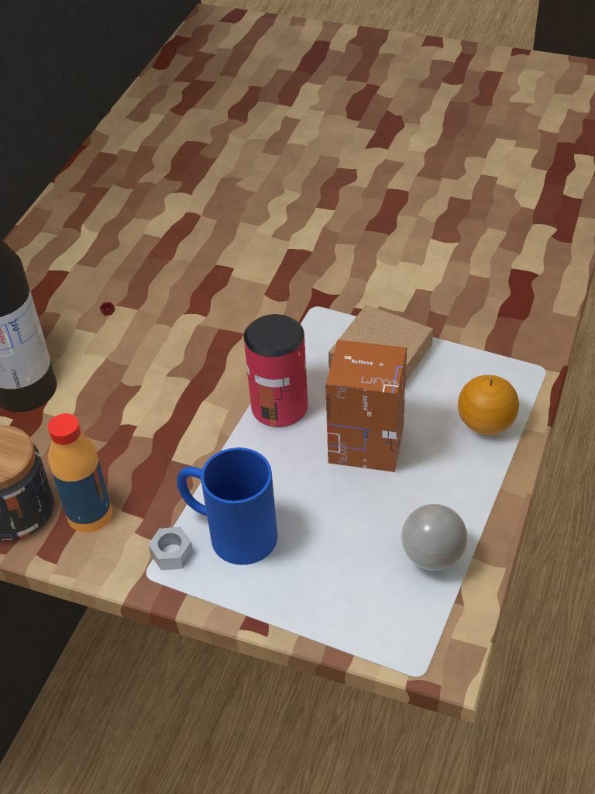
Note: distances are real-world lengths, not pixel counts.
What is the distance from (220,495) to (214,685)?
91.0 centimetres

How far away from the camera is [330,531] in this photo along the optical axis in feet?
3.834

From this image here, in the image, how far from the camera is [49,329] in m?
1.401

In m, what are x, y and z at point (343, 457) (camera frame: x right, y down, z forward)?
(0.051, 0.066, 1.217)

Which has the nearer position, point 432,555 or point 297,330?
point 432,555

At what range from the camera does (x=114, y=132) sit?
1693 mm

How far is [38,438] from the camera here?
4.188 feet

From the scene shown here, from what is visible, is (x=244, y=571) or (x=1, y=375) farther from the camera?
(x=1, y=375)

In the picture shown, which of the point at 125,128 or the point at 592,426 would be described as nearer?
the point at 125,128

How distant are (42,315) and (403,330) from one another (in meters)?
0.462

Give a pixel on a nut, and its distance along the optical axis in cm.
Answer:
(170,539), 115.9 cm

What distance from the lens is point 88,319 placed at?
4.623ft

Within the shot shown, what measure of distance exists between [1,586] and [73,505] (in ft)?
2.181

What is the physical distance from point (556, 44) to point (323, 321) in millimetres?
2207

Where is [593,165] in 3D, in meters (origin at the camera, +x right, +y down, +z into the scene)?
(0.422, -0.330, 1.585)

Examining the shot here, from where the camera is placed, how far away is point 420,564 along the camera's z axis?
110.4 cm

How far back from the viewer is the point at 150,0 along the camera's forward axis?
1782 millimetres

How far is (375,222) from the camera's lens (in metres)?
1.517
